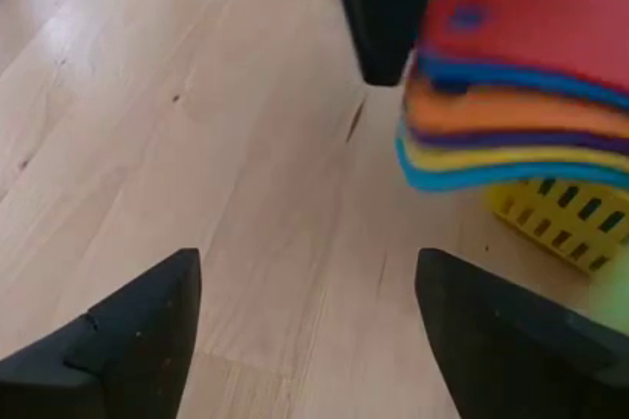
Operator: Along the gripper's pointing direction, how far is the fingertip plane from the measuring cups @ column 547, row 101? Give it in cm. Reply in plain English.
Robot: Moving straight along its axis, the tool tip reaches the level of the measuring cups @ column 547, row 101 after 3.0cm.
Operator: need to line up on the measuring cups @ column 547, row 101, how much each way
Give it in cm. Reply in plain English.
Robot: Aiming the tool tip at the measuring cups @ column 547, row 101 without moving forward requires 6.0cm to the right and 3.3cm up.
